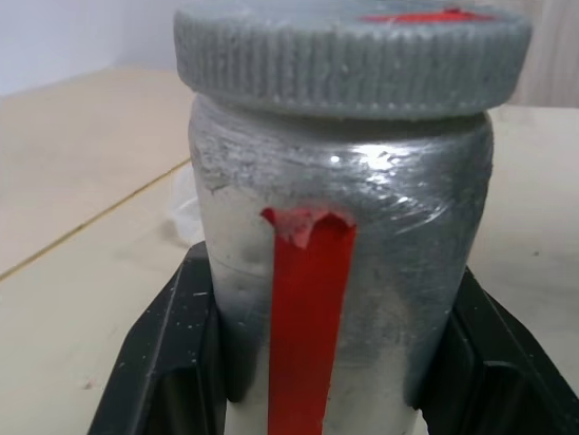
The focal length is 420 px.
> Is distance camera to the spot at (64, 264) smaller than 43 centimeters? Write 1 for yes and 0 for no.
1
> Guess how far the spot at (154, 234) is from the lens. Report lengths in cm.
27.2 centimeters.
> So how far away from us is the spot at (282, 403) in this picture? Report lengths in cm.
6.6 centimeters.
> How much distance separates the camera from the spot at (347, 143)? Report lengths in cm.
5.3 centimeters.
